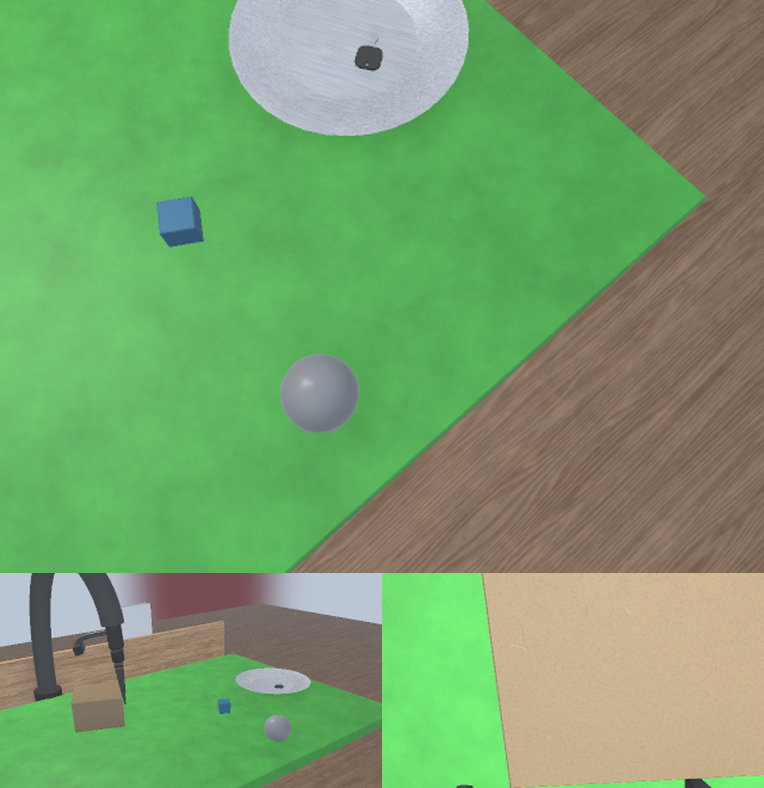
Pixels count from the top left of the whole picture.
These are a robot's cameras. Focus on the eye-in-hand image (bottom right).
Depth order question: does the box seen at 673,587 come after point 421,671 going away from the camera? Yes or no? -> no
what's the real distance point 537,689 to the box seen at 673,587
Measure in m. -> 0.062 m
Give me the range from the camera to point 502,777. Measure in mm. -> 254 mm
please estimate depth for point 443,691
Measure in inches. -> 9.1 in
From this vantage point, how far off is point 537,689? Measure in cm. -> 13.6 cm
